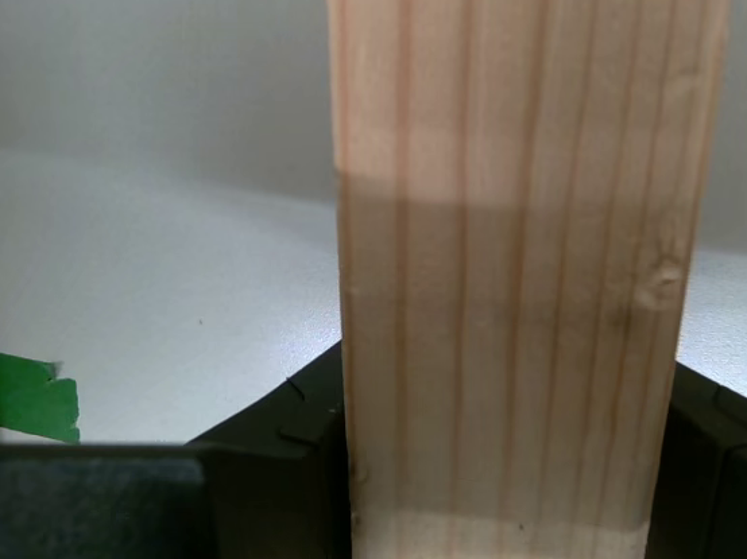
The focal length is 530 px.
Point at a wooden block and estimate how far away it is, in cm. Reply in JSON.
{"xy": [529, 62], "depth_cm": 5.6}
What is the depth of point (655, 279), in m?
0.06
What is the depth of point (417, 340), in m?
0.07
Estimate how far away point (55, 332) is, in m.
0.15
